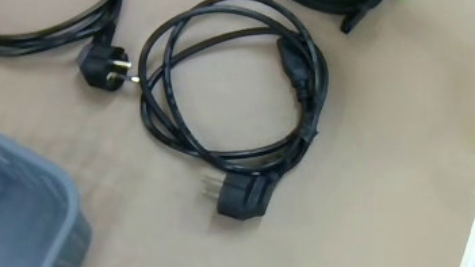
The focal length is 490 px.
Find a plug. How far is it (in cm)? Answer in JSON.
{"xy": [104, 63], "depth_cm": 37.5}
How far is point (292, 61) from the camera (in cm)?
40.8
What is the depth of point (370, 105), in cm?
42.2
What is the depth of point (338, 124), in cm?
41.6
